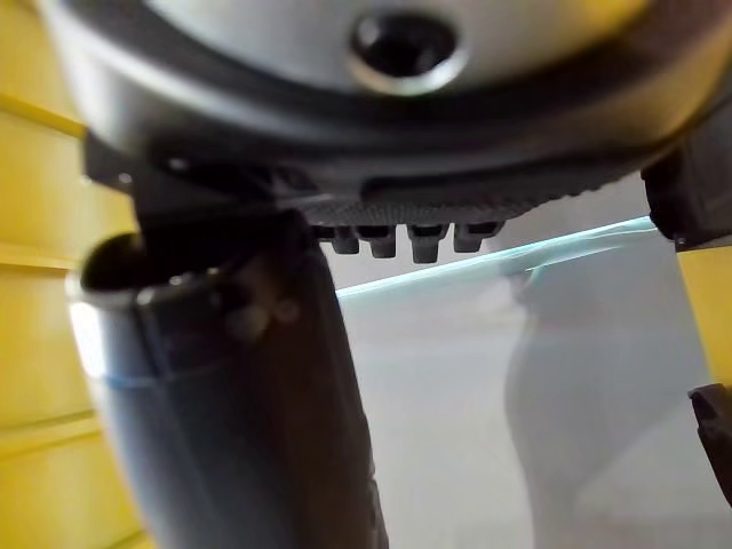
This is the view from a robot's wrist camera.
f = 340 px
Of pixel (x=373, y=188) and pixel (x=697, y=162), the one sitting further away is pixel (x=697, y=162).
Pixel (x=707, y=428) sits 12.3 centimeters from the camera.
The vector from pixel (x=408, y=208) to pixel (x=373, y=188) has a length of 1.0 centimeters.
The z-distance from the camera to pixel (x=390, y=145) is 5.5 centimeters.
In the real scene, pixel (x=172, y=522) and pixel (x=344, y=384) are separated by 3.8 centimeters, point to point.
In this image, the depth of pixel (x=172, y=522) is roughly 6.0 centimeters.
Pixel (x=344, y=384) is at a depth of 7.3 centimeters.
